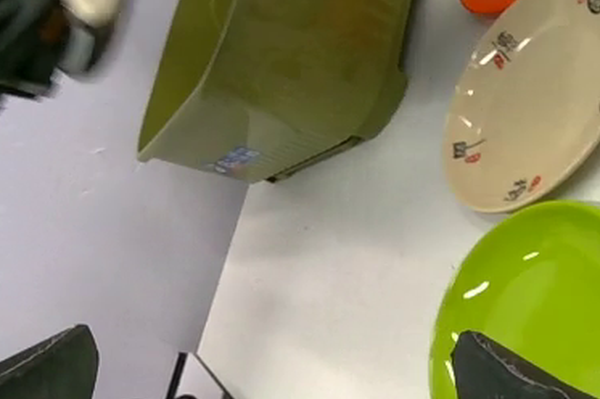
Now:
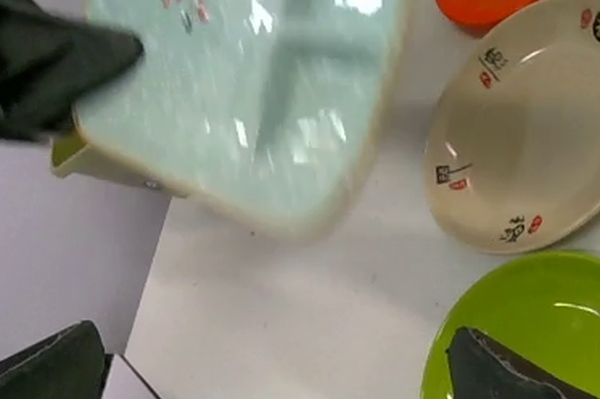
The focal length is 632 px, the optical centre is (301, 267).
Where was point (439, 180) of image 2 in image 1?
[456, 155]
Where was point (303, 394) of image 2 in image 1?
[338, 365]
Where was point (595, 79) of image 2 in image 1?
[589, 47]
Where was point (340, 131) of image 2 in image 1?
moved
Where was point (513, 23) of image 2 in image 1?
[519, 5]
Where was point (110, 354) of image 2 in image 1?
[182, 351]
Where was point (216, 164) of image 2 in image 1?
moved
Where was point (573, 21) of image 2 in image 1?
out of view
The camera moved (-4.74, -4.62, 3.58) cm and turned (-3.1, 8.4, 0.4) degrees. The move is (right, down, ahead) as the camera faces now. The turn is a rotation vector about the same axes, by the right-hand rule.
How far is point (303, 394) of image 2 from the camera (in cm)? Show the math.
Same point in image 1: (338, 365)
Lens distortion: small
Without the rotation = (338, 365) rotated by (3.1, -8.4, -0.4) degrees = (246, 330)
Shift in y = 330 - 394 = -64 px
Pixels from centre = 330 - 267 = 63 px
Depth = (focal length * move down - pixels from centre * move ahead) / shift = (632 * (-4.62) - 63 * 3.58) / (-64) = (-2919.84 - 225.54) / (-64) = -3145.38 / (-64) = 49.1 cm
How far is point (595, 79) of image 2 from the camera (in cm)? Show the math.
Same point in image 1: (589, 47)
Lens distortion: small
Without the rotation = (589, 47) rotated by (3.1, -8.4, -0.4) degrees = (486, 19)
Shift in x = 486 - 595 = -109 px
Pixels from centre = 486 - 301 = 185 px
Depth = (focal length * move right - pixels from centre * move ahead) / shift = (632 * (-4.74) - 185 * 3.58) / (-109) = (-2995.68 - 662.3) / (-109) = -3657.98 / (-109) = 33.6 cm
